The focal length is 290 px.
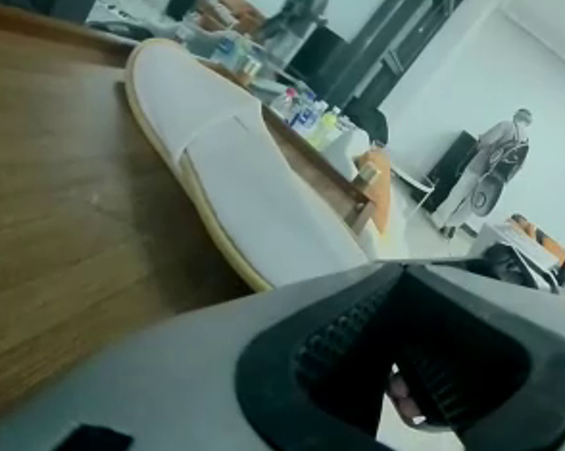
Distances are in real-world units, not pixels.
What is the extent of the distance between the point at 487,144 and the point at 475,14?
1302 millimetres

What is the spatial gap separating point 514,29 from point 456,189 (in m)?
2.180

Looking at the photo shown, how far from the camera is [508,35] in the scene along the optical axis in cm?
214.8

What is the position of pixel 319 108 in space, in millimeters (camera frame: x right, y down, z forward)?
(136, -475, 1137)

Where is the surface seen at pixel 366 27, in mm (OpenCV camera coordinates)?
(466, -1253, 1517)

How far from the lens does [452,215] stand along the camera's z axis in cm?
257.0

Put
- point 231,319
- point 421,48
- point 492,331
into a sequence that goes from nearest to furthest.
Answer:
point 492,331, point 231,319, point 421,48

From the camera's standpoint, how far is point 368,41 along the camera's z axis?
153.1 cm

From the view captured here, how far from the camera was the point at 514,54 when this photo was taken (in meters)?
2.190

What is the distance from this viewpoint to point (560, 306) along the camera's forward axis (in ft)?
0.198

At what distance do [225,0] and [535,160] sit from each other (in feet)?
16.141

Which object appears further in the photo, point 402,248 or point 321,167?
point 402,248

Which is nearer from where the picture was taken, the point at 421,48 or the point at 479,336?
the point at 479,336

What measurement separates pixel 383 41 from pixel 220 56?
103.3 cm

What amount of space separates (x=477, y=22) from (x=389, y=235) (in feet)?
7.477

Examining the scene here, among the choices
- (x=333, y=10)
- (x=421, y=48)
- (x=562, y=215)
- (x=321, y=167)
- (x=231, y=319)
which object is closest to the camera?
(x=231, y=319)

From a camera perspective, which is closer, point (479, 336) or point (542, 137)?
point (479, 336)

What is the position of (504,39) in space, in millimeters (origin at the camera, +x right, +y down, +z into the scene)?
(2486, -2072, 2185)

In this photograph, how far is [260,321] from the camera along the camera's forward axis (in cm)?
8.7

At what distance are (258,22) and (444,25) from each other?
2.625 meters

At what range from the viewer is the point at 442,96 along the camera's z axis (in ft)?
8.965

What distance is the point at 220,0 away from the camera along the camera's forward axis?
12.104 feet

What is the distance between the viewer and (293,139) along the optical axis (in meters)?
0.356
